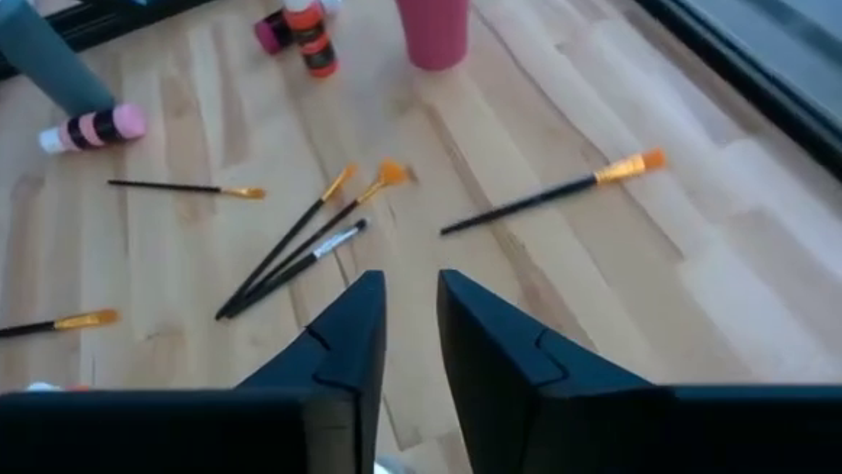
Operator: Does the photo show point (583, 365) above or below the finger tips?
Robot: Below.
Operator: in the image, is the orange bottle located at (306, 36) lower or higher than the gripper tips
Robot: Higher.
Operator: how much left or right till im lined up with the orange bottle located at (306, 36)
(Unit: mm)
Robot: 77 millimeters to the left.
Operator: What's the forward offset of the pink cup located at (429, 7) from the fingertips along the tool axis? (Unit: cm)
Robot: 34.6 centimeters.
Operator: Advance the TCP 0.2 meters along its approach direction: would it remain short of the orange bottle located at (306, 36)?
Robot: Yes.
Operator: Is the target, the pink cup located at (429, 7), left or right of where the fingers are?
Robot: Right.
